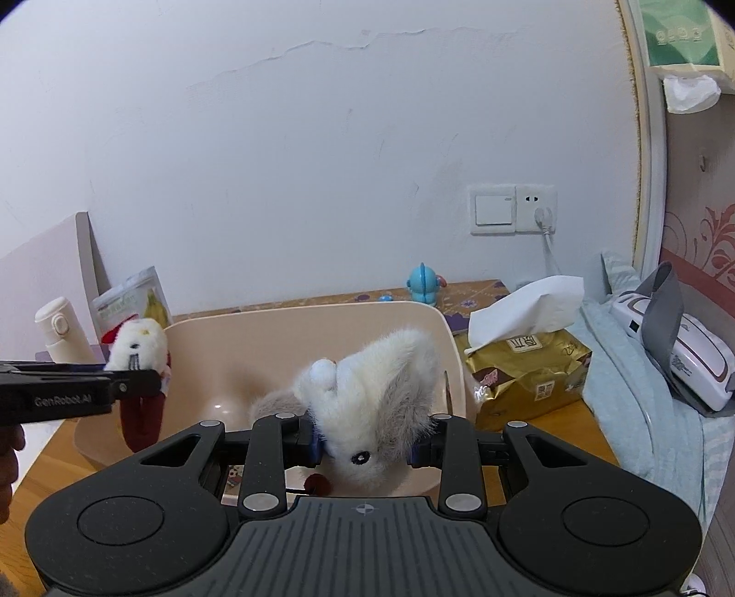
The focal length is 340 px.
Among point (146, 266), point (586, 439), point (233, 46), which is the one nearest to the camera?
point (586, 439)

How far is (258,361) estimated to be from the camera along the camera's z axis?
358 mm

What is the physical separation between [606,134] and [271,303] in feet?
2.441

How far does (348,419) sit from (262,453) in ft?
0.108

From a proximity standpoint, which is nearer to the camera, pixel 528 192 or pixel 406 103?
pixel 406 103

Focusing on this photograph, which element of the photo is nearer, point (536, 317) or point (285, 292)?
point (536, 317)

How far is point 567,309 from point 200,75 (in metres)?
0.664

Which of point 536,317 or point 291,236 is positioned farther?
point 291,236

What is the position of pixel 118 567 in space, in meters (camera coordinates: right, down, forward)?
(-0.038, 0.038, 0.032)

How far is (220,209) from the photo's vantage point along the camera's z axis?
56.5cm

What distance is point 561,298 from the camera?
0.287 metres

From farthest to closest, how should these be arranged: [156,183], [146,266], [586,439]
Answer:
[146,266] > [156,183] > [586,439]

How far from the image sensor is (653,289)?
16.39 inches

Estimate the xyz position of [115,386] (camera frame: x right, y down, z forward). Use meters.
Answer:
(-0.147, 0.037, 0.161)

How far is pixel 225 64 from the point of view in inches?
17.01

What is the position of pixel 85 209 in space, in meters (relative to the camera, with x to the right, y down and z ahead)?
(-0.627, -0.257, 0.549)

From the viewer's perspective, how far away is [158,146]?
500 millimetres

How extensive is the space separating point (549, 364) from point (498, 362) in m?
0.052

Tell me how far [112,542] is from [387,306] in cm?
28.8

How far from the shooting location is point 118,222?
0.570 metres

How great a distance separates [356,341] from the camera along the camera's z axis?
333mm

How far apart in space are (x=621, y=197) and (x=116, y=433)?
87.3cm

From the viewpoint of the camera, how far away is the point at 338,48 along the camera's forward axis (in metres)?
0.427
